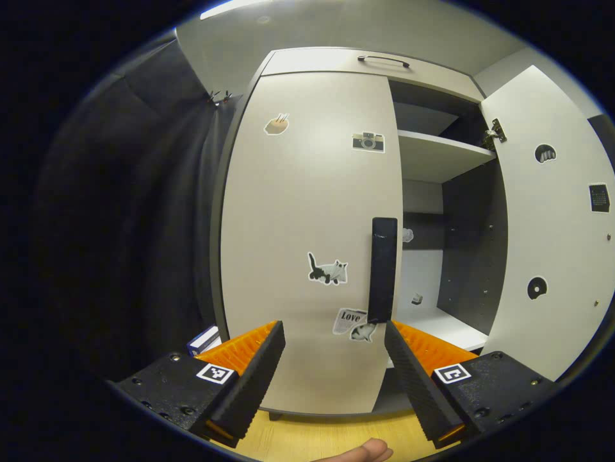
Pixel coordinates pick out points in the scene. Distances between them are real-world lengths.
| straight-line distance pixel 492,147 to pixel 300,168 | 0.38 metres. |
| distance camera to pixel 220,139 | 0.75 metres. |
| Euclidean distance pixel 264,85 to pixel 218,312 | 0.43 metres. |
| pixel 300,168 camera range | 0.26 metres. |
